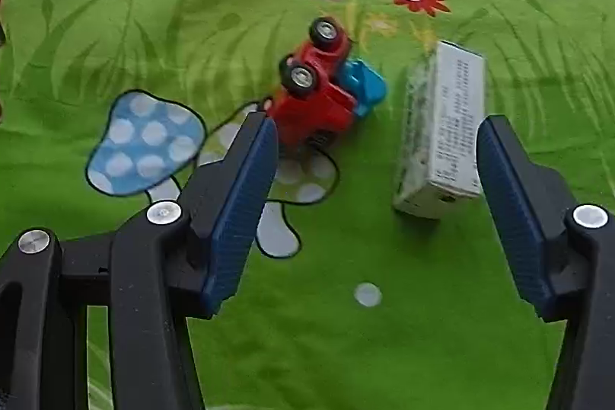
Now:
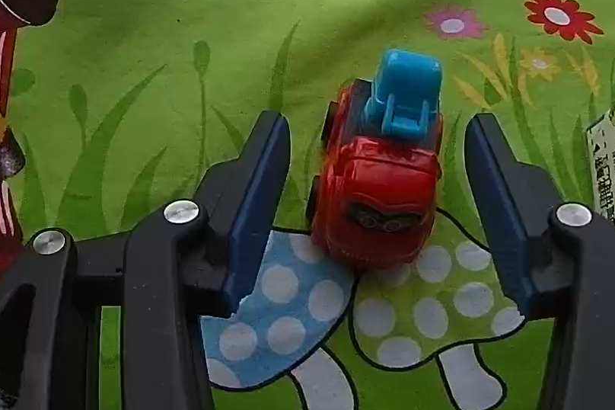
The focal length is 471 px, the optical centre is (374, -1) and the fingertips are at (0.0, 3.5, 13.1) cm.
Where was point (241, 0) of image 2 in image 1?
out of view
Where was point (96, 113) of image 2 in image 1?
[57, 16]
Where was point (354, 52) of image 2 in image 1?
out of view
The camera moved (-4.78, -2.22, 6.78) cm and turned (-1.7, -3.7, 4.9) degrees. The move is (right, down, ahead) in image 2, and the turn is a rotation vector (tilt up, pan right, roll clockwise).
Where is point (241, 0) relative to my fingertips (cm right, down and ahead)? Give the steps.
Same point in image 1: out of view, so can't triangulate
Depth by eye: about 17.6 cm
Right of the camera = (x - centre x) * depth / focal length = (241 - 374) * 17.6 / 471 = -5.0 cm
Down from the camera = (y - centre y) * depth / focal length = (0 - (-1)) * 17.6 / 471 = 0.0 cm
From the fingertips = (right, down, depth) - fingertips = (-5.0, 0.0, 17.6) - (0.0, 3.5, 13.1) = (-5.0, -3.5, 4.5) cm
Would closing now pinch that exact spot? no
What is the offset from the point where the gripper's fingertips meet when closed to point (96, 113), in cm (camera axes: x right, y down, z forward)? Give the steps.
Same point in image 1: (57, 16)
Lens distortion: too large to triangulate
Depth by eye: about 13.0 cm
Right of the camera: about -9.0 cm
Down from the camera: about 3.7 cm
From the fingertips = (right, down, depth) - fingertips = (-9.0, 3.7, 13.0) - (0.0, 3.5, 13.1) = (-9.0, 0.2, -0.1) cm
Would closing now pinch that exact spot? no
